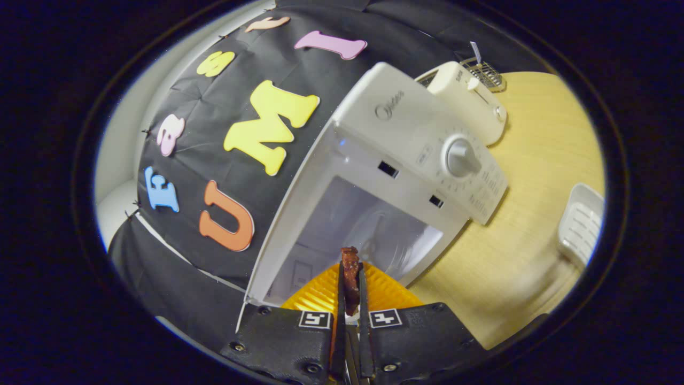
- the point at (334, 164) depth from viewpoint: 14.4 centimeters.
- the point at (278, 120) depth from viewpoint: 56.5 centimeters.
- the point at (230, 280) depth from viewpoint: 71.6 centimeters.
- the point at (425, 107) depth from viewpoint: 11.8 centimeters.
